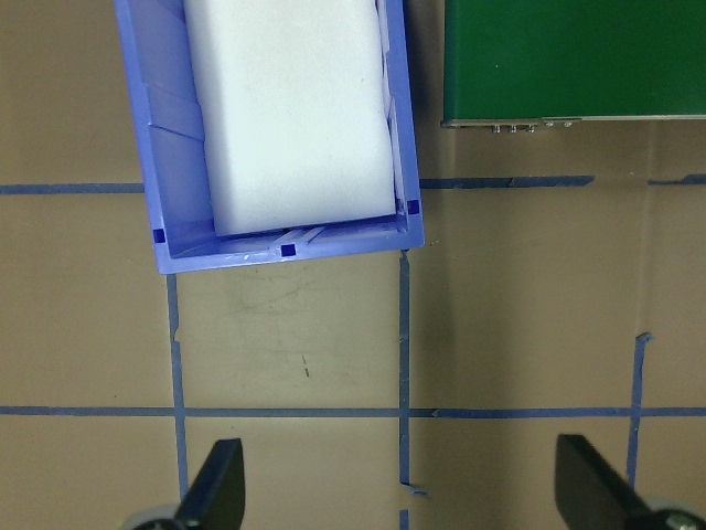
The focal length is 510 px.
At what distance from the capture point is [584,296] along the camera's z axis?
1.671 feet

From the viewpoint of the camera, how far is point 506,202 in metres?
0.499

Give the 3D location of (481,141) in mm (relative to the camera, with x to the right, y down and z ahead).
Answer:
(119, -119, 491)

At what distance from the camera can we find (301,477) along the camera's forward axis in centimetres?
55.4

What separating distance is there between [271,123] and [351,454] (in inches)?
13.75

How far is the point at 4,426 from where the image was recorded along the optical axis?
56.4 centimetres

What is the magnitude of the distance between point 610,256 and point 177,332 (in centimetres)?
44.7

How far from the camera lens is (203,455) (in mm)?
556

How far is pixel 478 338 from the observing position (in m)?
0.521

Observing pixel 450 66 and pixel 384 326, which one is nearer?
pixel 450 66

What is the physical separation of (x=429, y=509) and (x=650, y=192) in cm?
39.6

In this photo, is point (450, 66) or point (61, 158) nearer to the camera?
point (450, 66)

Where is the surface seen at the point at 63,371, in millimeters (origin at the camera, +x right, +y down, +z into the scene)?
(-317, 114, 550)

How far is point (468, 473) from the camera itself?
54.4 centimetres

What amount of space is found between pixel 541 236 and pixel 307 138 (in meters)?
0.246

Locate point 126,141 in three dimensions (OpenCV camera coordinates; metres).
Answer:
(-0.231, -0.123, 0.509)

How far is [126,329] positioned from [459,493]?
1.297 feet

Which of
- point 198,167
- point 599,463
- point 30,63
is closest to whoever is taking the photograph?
point 599,463

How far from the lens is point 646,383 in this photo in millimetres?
519

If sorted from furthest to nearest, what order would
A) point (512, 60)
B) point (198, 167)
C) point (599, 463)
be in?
point (198, 167) > point (512, 60) > point (599, 463)

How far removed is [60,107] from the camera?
507mm

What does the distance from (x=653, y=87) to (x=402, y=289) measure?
0.278 meters

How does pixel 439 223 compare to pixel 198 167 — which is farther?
pixel 439 223
